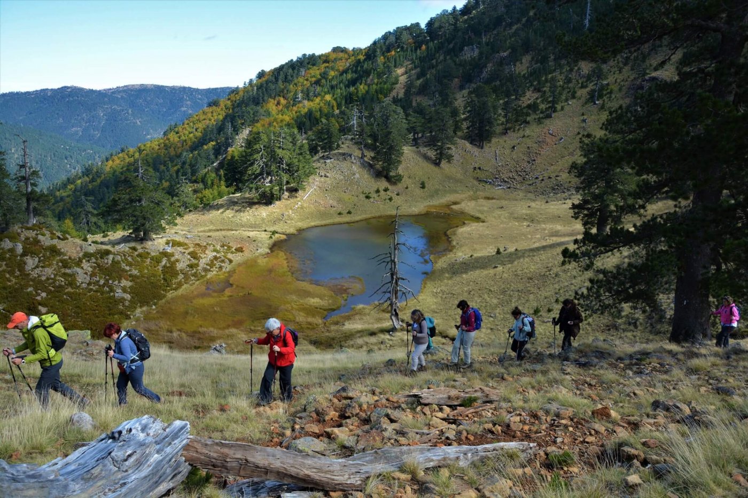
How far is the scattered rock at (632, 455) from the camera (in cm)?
489.1
